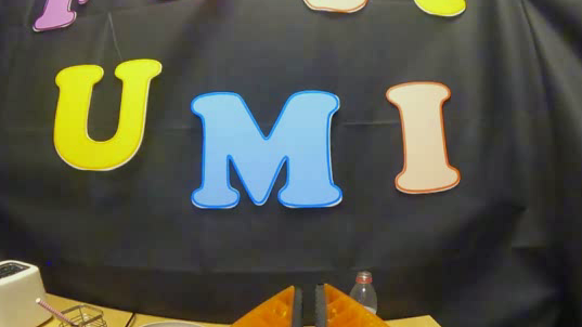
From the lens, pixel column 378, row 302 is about 78.3 centimetres away.
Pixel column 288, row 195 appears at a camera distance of 79.5 centimetres.
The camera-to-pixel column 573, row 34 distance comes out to 64.6 centimetres.
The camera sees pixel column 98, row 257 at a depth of 77.9 centimetres.
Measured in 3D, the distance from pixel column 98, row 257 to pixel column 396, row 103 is 87.9 centimetres.
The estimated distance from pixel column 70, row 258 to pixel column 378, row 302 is 81.1 centimetres.
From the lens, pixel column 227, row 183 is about 79.8 centimetres away.
